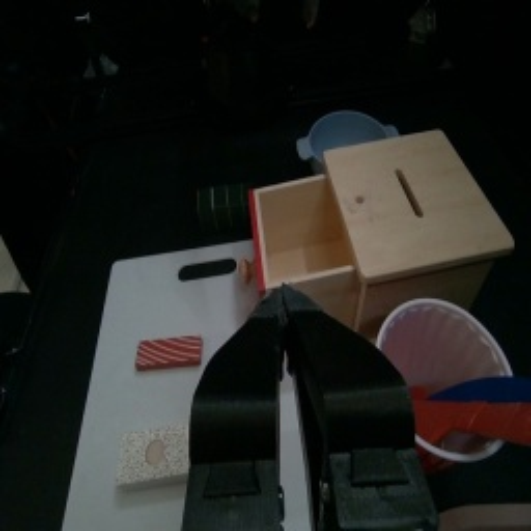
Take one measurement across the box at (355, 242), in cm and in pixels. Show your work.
Physical size ~ 23.9 cm
Edges: (256, 273), (488, 201)
Size in pixels = sqrt((488 - 256)**2 + (273 - 201)**2) = 243 px
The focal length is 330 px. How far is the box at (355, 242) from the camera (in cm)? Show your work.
Distance from the camera = focal length * physical size / size in pixels = 330 * 23.9 / 243 = 32.5 cm
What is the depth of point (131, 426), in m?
0.34
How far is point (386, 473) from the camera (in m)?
0.07
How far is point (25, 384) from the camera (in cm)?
37.4
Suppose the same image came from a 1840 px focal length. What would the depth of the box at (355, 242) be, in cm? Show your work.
Distance from the camera = focal length * physical size / size in pixels = 1840 * 23.9 / 243 = 181.0 cm
